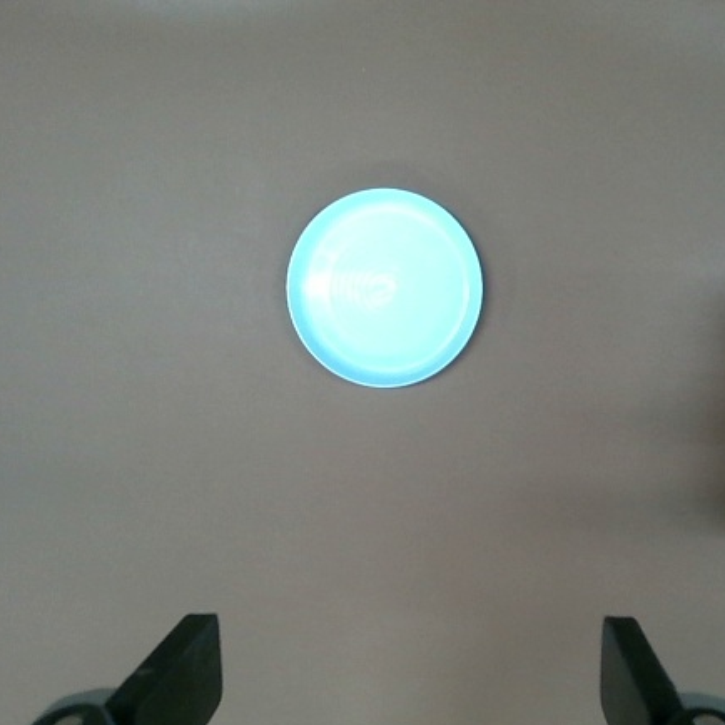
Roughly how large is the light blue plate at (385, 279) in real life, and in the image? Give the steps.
Physical span ≈ 18.5 cm
Edges: (385, 189), (385, 386)
Span in pixels = 386 - 189 = 197 px
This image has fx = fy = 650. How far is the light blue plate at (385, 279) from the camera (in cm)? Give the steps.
Depth = focal length · physical span / span in pixels = 650 · 18.5 / 197 = 61.0 cm
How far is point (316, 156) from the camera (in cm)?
61.6
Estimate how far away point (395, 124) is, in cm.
61.0
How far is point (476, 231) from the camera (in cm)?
62.0
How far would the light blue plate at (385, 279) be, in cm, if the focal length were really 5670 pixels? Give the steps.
Depth = focal length · physical span / span in pixels = 5670 · 18.5 / 197 = 532.5 cm
